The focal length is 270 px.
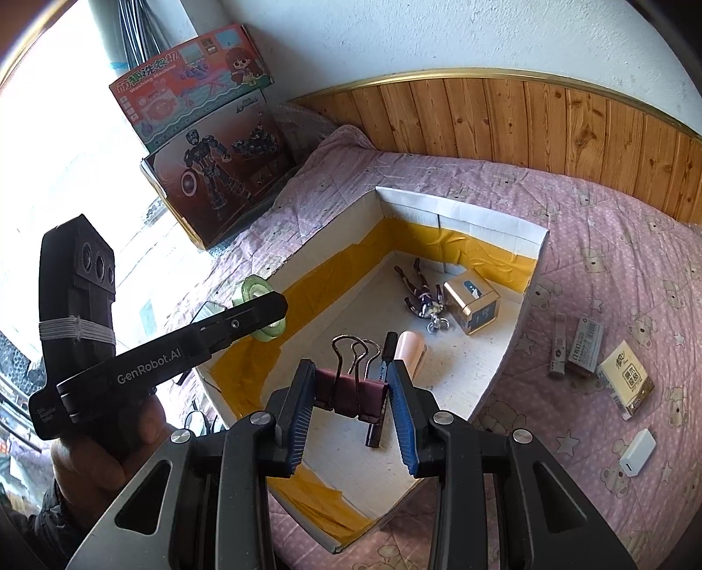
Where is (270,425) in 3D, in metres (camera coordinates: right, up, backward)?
(-0.025, -0.040, -0.075)

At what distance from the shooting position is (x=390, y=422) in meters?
0.26

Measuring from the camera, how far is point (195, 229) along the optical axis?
2.092 ft

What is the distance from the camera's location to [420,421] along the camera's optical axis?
77 millimetres

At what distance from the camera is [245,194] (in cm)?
74.5

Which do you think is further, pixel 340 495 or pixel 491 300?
pixel 491 300

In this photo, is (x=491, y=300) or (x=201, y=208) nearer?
(x=491, y=300)

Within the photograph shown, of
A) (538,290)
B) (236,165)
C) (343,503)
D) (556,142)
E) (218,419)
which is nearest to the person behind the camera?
(343,503)

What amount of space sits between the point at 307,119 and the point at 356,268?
645mm

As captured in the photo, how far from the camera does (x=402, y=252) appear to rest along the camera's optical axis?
1.296 ft

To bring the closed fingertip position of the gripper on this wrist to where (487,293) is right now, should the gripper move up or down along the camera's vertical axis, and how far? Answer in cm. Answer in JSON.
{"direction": "up", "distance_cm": 4.0}

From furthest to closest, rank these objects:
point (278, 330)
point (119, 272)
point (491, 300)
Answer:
point (119, 272), point (491, 300), point (278, 330)

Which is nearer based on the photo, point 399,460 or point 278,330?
point 278,330

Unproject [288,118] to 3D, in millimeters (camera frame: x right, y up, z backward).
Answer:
(-204, 587, -728)

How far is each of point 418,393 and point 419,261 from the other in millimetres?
306

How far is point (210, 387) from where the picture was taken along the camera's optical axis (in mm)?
218

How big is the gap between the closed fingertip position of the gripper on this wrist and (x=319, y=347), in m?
0.23

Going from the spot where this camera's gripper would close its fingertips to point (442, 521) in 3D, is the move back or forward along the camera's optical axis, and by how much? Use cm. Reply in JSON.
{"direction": "back", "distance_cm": 8.7}

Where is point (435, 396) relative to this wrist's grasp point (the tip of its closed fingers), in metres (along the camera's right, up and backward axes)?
(0.089, -0.068, -0.132)

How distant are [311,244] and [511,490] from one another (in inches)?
11.18

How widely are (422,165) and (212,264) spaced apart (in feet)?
1.87

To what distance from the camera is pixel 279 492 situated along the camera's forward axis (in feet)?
0.45

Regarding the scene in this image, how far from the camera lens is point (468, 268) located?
318 millimetres

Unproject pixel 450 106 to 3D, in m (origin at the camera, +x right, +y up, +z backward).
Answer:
(0.231, 0.441, -0.476)

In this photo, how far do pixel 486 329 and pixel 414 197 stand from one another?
0.18m

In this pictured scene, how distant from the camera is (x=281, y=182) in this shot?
79.4cm

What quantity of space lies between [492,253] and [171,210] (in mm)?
738
